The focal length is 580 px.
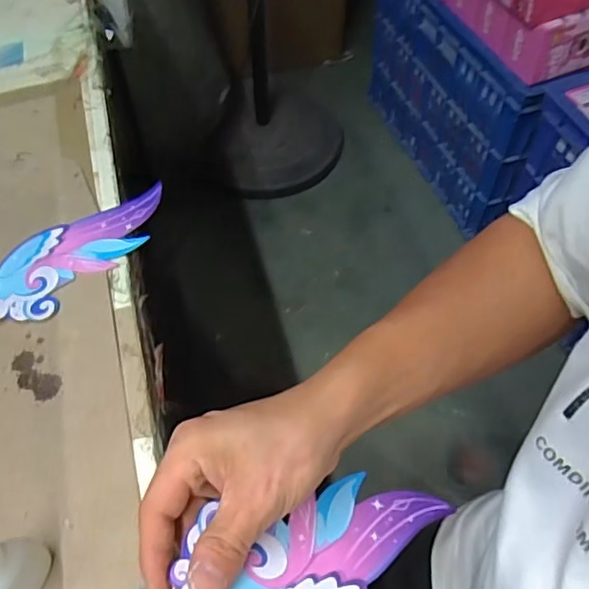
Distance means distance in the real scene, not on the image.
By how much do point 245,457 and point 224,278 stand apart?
3.381 ft

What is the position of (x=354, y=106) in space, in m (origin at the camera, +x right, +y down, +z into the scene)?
(0.169, -0.534, 1.675)

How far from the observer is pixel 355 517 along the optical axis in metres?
0.328

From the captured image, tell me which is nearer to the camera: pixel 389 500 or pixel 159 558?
pixel 159 558

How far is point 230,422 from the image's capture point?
28.7 cm

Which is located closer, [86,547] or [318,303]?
[86,547]

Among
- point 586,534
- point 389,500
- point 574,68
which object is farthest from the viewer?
point 574,68

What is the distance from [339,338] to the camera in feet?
4.120

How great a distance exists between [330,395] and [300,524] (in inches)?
2.89

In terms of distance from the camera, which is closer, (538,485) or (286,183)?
(538,485)

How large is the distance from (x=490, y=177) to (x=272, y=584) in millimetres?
1120

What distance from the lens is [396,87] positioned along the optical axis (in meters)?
1.544

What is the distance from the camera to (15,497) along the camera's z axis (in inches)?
14.06

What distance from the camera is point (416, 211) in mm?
1448

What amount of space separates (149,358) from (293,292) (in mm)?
895

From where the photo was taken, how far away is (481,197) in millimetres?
1296

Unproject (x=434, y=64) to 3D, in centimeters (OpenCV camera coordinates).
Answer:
(31.4, -51.6, 132.8)

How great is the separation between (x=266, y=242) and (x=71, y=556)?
1064 mm

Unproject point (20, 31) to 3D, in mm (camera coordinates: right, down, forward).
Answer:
(-306, -294, 647)

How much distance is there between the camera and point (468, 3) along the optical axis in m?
1.142

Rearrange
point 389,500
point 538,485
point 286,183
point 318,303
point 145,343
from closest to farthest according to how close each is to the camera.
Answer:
1. point 538,485
2. point 389,500
3. point 145,343
4. point 318,303
5. point 286,183

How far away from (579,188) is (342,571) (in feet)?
0.769

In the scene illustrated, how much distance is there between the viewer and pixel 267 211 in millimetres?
1422
